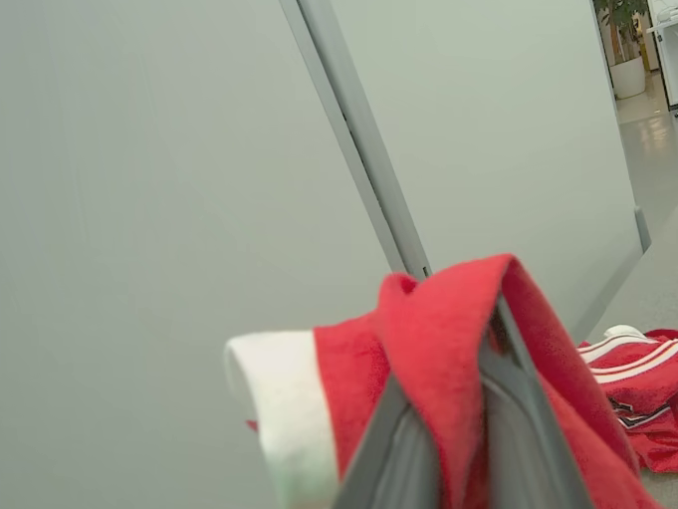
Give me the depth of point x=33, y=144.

It's 0.486m away.

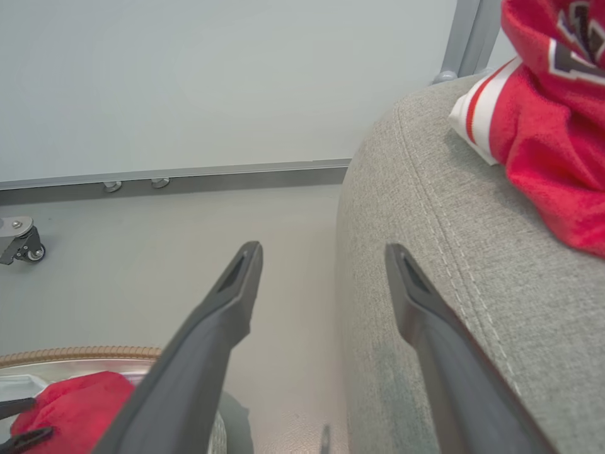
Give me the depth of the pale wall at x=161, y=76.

It's 0.476m away.

